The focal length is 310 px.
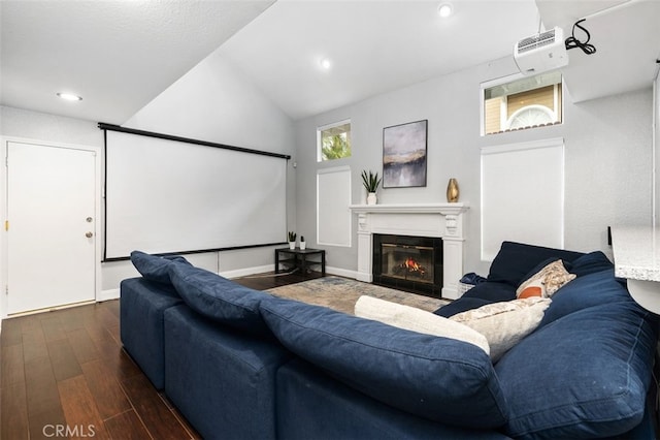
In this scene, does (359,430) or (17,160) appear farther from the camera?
(17,160)

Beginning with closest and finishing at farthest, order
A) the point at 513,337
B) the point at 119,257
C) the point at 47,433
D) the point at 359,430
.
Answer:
the point at 359,430 → the point at 513,337 → the point at 47,433 → the point at 119,257

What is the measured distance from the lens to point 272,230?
616cm

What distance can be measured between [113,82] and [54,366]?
8.03ft

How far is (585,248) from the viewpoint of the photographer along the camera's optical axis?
330cm

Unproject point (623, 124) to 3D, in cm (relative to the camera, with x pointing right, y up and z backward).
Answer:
(296, 96, -309)

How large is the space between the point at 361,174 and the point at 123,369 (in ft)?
13.6

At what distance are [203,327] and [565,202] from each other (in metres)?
3.84

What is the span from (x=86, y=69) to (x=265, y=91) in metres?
3.67

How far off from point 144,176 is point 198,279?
363 centimetres

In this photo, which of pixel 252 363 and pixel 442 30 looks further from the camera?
pixel 442 30

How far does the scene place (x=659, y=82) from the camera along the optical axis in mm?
2363

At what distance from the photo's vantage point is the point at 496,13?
3.35 metres

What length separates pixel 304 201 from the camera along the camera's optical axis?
6387 mm

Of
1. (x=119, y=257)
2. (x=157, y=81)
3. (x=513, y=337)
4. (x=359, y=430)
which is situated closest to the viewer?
(x=359, y=430)

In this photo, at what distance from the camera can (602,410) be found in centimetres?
62

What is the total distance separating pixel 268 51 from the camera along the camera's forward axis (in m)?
4.90

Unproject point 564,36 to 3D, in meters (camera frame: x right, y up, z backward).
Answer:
(1.36, 1.06, -1.77)

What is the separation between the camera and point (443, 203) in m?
4.17

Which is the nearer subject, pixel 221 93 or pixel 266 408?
pixel 266 408

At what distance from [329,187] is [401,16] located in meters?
2.99

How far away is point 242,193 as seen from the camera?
5.69 meters

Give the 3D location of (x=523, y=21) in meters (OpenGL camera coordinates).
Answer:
(2.12, 2.18, -3.35)
